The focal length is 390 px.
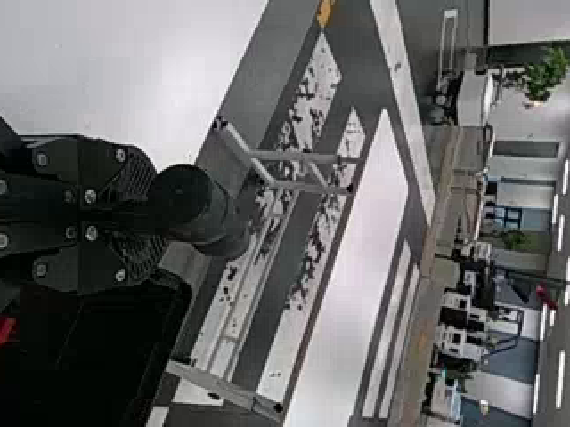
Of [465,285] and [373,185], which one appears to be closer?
[373,185]

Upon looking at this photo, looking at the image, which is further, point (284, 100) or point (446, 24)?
point (446, 24)

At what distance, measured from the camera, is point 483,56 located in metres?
7.605

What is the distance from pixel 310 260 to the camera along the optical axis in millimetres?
2711

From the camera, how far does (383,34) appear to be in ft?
10.918

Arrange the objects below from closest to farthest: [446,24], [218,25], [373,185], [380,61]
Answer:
[218,25]
[373,185]
[380,61]
[446,24]

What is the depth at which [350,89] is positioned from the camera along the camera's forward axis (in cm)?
286.8

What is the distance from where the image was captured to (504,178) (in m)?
9.509

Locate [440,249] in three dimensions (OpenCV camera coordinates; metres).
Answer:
(2.690, 0.630, 6.636)

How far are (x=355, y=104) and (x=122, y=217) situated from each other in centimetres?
300.8

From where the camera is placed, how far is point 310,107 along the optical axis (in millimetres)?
2408

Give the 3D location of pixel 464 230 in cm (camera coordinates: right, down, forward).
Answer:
(356.7, 33.7, 764.8)

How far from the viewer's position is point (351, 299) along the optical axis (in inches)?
52.35

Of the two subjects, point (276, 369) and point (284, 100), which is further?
point (276, 369)

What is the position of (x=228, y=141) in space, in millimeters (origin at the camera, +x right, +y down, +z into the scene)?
(-251, -324, 1741)

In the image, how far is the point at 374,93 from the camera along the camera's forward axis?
3.329 m

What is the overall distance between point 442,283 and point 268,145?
5104 millimetres

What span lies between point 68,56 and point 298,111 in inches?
76.47

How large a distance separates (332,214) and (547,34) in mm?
7210

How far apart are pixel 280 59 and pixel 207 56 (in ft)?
5.176

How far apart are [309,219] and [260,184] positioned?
0.644 m

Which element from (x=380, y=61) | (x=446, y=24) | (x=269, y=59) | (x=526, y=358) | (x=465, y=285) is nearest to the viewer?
(x=269, y=59)

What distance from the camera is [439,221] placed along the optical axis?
6351 millimetres
